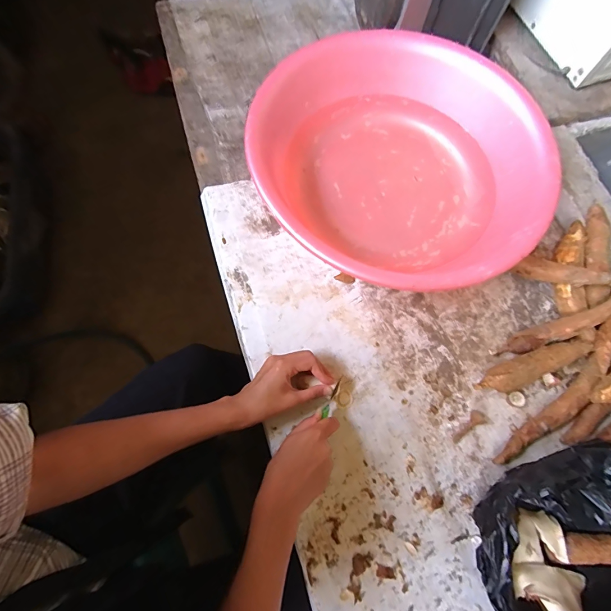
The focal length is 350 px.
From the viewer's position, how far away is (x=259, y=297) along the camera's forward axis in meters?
0.51

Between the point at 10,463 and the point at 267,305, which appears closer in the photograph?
the point at 10,463

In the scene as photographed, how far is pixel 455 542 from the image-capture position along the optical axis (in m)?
0.41

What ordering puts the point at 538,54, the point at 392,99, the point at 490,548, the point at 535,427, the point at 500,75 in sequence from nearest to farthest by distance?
the point at 490,548
the point at 535,427
the point at 500,75
the point at 392,99
the point at 538,54

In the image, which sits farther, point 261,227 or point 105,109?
point 105,109

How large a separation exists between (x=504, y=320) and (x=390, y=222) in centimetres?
22.4

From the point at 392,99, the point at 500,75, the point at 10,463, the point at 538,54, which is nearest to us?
the point at 10,463

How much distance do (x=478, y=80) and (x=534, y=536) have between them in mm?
618

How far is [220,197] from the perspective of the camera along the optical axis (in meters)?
0.55

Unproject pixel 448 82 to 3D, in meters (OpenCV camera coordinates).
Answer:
(0.224, -0.349, 0.545)

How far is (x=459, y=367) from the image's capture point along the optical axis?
0.49m

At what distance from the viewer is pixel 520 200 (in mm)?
475

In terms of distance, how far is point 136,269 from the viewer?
3.697 feet

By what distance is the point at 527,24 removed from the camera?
2.131 feet

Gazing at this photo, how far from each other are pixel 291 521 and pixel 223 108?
2.071 feet

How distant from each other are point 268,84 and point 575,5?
552 millimetres

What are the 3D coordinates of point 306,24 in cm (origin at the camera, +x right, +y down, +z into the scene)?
(0.3, -56.4, 69.9)

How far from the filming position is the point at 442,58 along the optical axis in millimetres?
529

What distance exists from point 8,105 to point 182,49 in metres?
0.88

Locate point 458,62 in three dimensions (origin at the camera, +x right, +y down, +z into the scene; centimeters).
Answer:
(23.1, -36.6, 52.4)

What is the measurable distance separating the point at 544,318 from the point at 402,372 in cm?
23.6

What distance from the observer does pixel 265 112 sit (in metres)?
0.49

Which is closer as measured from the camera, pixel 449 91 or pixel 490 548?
pixel 490 548
